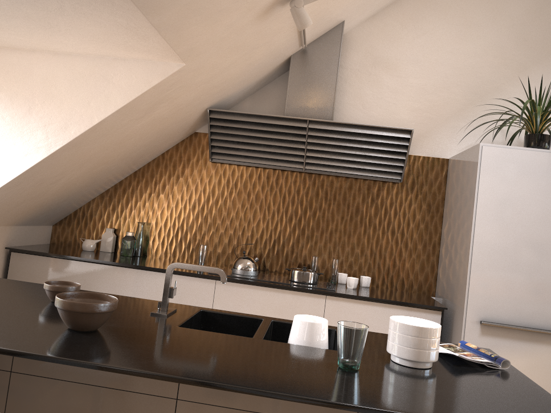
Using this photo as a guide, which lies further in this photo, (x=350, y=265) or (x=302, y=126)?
(x=350, y=265)

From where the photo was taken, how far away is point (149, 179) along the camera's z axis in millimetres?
4176

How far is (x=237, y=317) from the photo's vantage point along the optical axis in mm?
2321

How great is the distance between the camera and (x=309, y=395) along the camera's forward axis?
1.38 meters

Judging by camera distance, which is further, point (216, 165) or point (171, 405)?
point (216, 165)

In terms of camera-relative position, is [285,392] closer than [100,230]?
Yes

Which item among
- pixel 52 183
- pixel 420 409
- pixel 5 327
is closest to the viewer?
pixel 420 409

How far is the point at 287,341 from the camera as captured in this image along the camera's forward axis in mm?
2298

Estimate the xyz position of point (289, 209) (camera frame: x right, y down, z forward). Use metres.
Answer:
(0.11, 0.02, 4.06)

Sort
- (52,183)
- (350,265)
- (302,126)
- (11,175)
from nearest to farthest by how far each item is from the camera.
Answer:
(11,175) < (52,183) < (302,126) < (350,265)

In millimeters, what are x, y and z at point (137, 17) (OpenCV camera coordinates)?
(-621, -849, 2227)

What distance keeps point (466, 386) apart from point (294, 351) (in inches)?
22.5

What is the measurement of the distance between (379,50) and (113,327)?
3136 millimetres

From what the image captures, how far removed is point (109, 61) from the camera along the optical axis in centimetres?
292

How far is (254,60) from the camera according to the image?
3.45m

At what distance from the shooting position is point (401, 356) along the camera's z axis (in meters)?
1.79

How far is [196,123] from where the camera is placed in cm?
399

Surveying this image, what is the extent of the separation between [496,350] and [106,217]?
3053 mm

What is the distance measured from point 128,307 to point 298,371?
0.93 metres

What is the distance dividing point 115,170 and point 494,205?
2.71m

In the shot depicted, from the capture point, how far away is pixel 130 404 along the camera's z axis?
175 cm

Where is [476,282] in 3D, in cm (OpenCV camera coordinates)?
(124, 47, 317)

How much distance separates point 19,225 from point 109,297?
2.33 metres
